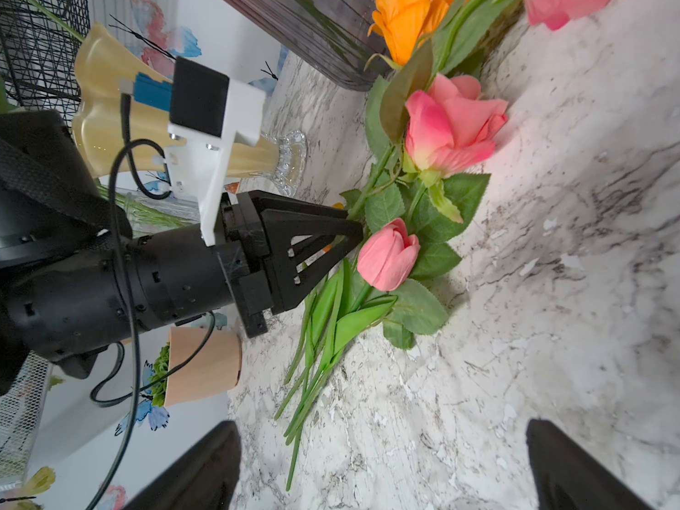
Check whether the width of the pink tulip at 387,256 is under 2.1 inches.
Answer: yes
Which is further off, the green stem at 378,168 or the yellow vase at 107,66?
Answer: the yellow vase
Can you estimate how far the yellow vase at 107,66 is from the orange tulip at 408,16? A rough figure will do.
Answer: about 12 inches
